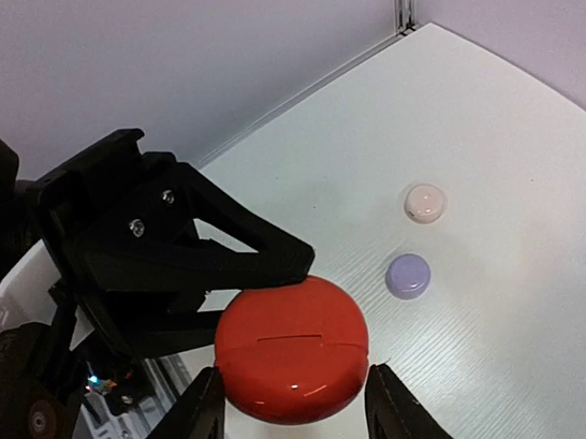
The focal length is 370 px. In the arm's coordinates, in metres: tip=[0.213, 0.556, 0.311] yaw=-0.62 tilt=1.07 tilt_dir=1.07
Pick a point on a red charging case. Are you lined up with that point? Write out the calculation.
Red charging case: pixel (290, 341)
Going straight down, the gripper lands at: (294, 384)
Error right in the image ≈ -0.001 m
Error up in the image ≈ 0.013 m
Image right, in the arm's axes = (cos(yaw), sin(yaw)) = (cos(-0.62), sin(-0.62)) = (0.814, -0.581)
Image up, in the arm's axes = (-sin(yaw), cos(yaw)) = (0.581, 0.814)
Move = error right × image right + error up × image up = -0.001 × (0.814, -0.581) + 0.013 × (0.581, 0.814) = (0.007, 0.011) m
Target = tip + move = (0.213, 0.556) + (0.007, 0.011) = (0.220, 0.567) m
Distance to move = √(0.007² + 0.011²) = 0.013 m
Lined up (within 0.02 m)? 0.013 < 0.02, so yes
